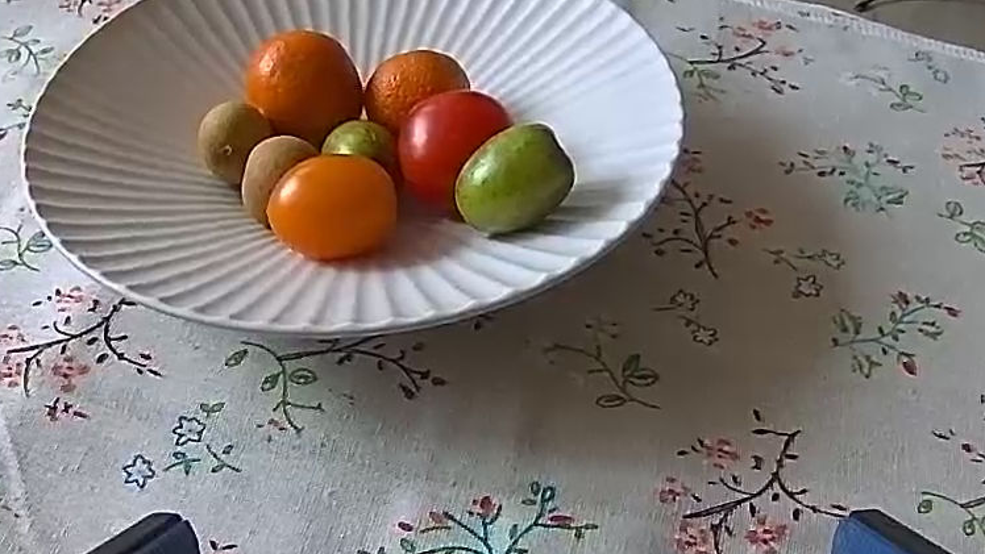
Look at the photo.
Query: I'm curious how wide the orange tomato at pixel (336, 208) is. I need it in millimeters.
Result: 37 mm
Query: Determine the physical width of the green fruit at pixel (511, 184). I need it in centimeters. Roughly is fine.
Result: 3 cm
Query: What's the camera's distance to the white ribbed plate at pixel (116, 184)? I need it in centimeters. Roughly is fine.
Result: 28 cm
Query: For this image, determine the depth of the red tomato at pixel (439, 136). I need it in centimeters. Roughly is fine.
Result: 29 cm
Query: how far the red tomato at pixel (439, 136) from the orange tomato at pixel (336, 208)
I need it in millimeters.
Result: 39 mm
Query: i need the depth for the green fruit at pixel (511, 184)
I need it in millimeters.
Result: 265 mm
